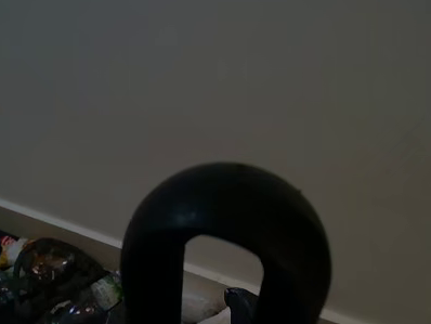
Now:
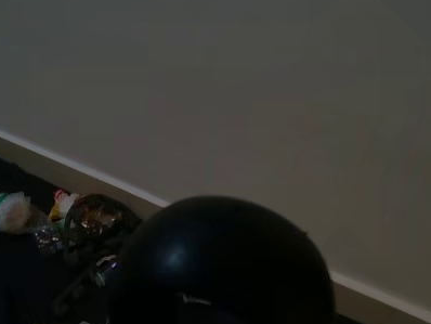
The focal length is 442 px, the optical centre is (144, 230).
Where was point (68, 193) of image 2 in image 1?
[16, 238]
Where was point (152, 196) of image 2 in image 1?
[105, 237]
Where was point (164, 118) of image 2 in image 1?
[109, 158]
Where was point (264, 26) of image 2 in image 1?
[202, 63]
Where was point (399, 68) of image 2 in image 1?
[335, 99]
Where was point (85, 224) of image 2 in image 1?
[35, 270]
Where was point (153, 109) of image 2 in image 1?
[97, 150]
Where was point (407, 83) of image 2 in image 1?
[345, 113]
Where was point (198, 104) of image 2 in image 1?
[143, 142]
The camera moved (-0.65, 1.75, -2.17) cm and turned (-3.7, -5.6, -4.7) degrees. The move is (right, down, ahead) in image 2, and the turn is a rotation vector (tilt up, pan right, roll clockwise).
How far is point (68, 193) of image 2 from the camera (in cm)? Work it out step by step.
Same point in image 1: (16, 238)
Lens distortion: small
With the camera's turn undone = (16, 238) rotated by (3.7, 5.6, 4.7) degrees = (62, 201)
Shift in y = 201 - 193 = 8 px, too small to triangulate
Depth by eye ≈ 87.0 cm
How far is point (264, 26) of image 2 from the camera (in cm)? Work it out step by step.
Same point in image 1: (202, 63)
Lens distortion: small
With the camera's turn undone = (202, 63) rotated by (3.7, 5.6, 4.7) degrees = (264, 33)
Shift in y = 33 - 26 = 7 px, too small to triangulate
Depth by eye ≈ 45.2 cm
